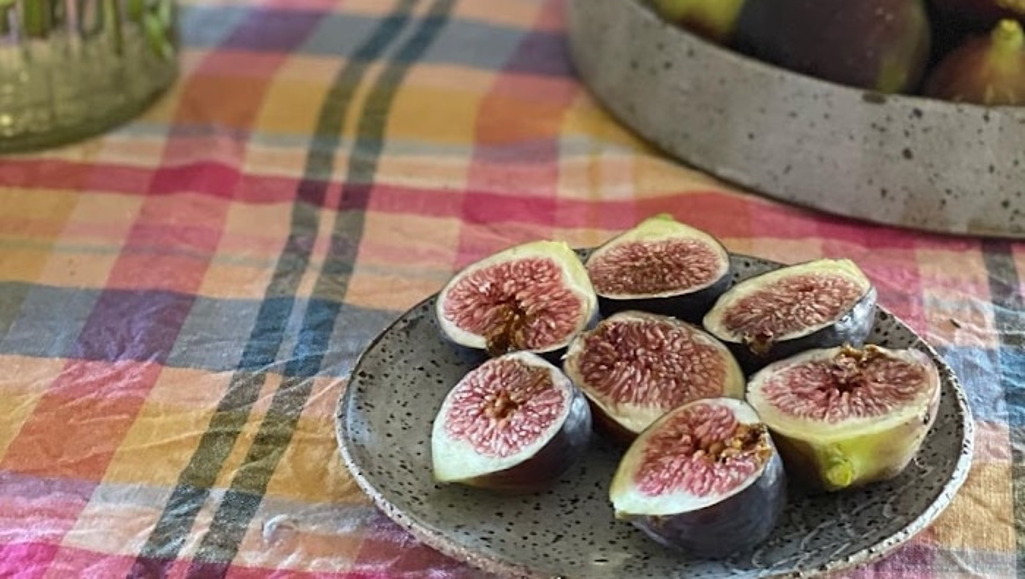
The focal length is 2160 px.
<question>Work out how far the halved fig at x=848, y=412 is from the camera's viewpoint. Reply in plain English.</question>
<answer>57.3 cm.</answer>
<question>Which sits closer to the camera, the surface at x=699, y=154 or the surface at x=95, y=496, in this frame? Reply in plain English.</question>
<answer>It's the surface at x=95, y=496.</answer>
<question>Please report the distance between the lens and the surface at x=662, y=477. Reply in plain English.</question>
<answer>55.8 cm.</answer>
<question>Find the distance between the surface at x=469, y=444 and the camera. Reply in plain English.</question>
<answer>The depth is 58.1 cm.</answer>
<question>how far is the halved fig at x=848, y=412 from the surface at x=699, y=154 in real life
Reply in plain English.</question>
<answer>Straight line: 23.8 cm.</answer>
